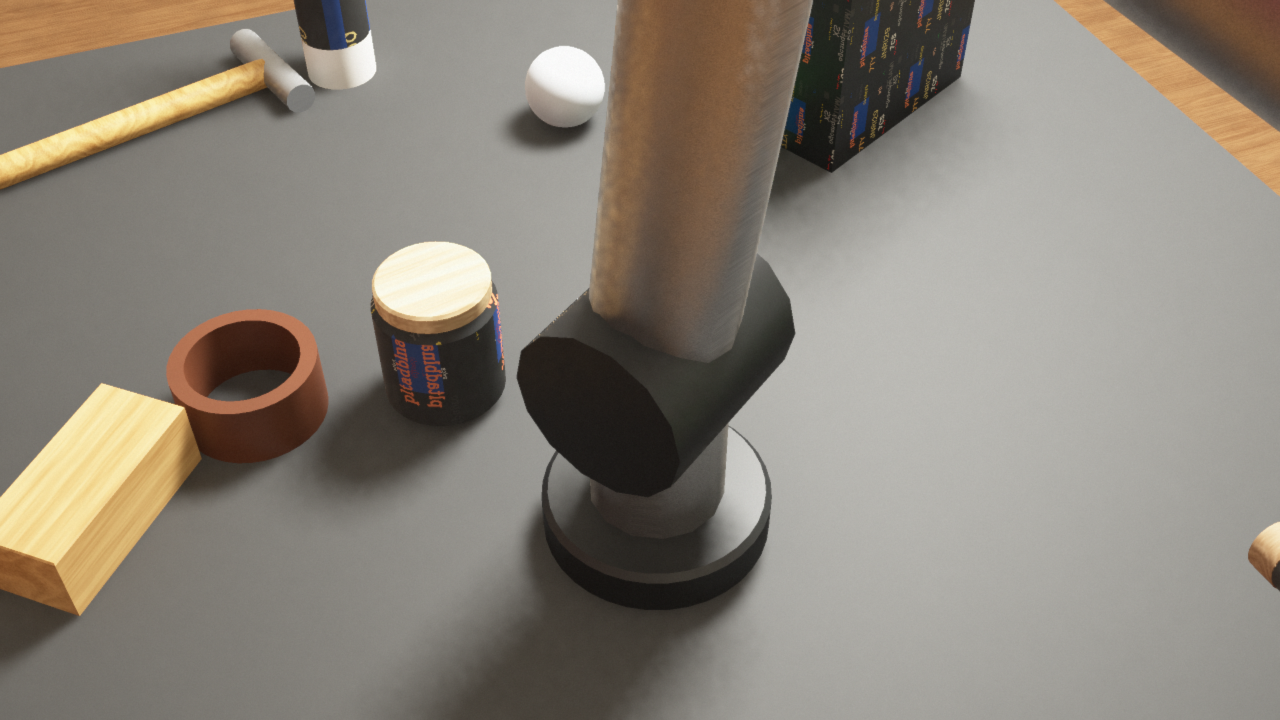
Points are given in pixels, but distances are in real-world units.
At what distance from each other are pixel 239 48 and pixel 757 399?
598 mm

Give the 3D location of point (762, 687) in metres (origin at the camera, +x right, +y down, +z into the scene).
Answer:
(0.071, 0.188, 0.809)

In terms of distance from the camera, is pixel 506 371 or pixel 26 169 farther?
pixel 26 169

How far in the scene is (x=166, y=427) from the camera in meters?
0.883

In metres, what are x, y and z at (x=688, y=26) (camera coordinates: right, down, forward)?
(0.020, -0.137, 0.576)

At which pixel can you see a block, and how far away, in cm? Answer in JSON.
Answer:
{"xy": [92, 496], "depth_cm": 84.3}

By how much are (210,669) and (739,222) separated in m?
0.414

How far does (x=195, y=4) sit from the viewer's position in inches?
97.58

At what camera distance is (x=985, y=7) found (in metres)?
1.329

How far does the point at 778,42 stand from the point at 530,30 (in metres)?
0.750

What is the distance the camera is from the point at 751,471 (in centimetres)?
87.8

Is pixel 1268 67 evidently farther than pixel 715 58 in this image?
No

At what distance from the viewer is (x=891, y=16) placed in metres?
1.094

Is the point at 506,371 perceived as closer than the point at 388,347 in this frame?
No

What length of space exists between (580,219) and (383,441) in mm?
265

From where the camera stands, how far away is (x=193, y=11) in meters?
2.462

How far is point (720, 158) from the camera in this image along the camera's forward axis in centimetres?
62.8

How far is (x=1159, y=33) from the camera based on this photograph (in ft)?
1.578
